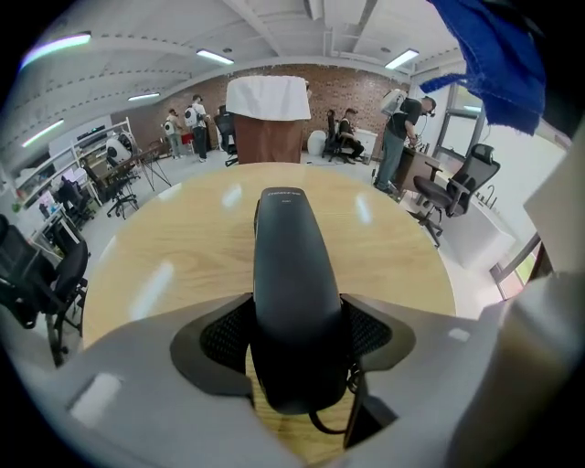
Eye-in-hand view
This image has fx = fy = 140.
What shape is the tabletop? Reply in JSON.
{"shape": "round"}

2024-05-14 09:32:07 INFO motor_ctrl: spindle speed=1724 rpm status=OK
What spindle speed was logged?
The logged spindle speed was 1724 rpm.

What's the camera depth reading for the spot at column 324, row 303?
93 mm

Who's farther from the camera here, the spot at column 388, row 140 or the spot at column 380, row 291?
the spot at column 388, row 140

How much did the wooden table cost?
Can't tell from the photo.

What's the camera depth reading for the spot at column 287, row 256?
112 mm

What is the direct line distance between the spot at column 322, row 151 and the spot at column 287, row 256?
3575 mm

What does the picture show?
A fisheye view from a gripper holding a long black object over a wooden table, with people and office chairs in a room with a brick wall behind.

